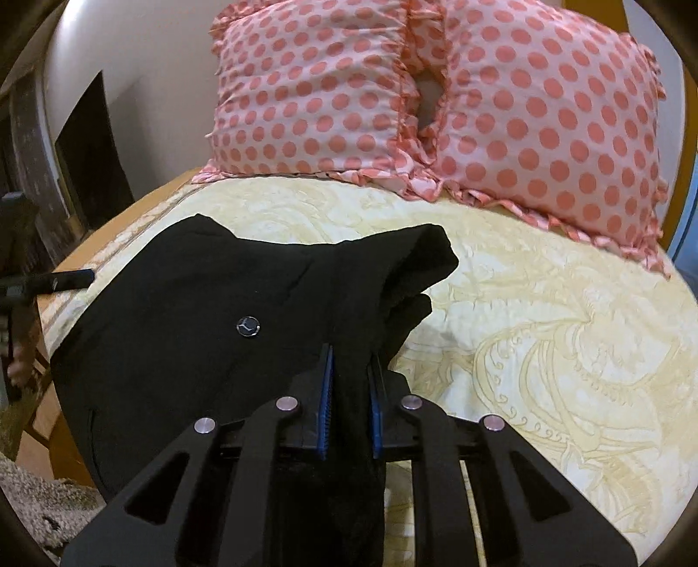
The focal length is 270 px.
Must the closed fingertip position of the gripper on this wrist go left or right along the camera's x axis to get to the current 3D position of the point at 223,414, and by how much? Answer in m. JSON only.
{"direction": "left", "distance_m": 0.069}

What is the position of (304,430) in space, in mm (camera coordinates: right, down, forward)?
(-12, 40, 68)

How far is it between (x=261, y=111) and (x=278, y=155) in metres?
0.096

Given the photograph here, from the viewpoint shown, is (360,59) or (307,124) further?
(307,124)

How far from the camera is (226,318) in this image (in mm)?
175

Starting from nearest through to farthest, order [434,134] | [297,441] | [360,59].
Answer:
1. [297,441]
2. [360,59]
3. [434,134]

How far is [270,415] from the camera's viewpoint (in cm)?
7.0

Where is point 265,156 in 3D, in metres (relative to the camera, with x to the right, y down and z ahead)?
(-0.151, -0.237, 0.436)

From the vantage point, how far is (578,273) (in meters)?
0.215

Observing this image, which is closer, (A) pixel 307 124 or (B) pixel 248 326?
(B) pixel 248 326

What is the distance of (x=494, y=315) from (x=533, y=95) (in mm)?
285

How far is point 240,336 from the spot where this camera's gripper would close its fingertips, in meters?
0.078

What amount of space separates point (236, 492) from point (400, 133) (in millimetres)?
441

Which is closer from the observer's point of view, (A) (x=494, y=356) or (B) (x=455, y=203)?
(A) (x=494, y=356)

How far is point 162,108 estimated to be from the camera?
0.596 metres

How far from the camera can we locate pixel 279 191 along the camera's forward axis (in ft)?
1.307

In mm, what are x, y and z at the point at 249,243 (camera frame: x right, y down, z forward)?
(-95, -41, 245)

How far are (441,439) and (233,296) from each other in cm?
17.4

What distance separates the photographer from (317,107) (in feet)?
1.186

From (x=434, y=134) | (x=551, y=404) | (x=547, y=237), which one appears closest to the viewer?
(x=551, y=404)

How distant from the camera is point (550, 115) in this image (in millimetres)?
210

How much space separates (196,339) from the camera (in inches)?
6.40

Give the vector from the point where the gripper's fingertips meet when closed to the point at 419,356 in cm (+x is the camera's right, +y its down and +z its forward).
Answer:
(4.5, 1.0, 4.2)

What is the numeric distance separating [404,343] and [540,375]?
103 millimetres

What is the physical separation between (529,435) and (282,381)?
0.150 m

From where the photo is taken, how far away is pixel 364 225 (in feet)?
0.977

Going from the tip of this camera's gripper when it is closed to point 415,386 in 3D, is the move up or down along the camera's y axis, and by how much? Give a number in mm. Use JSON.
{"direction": "down", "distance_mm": 25}
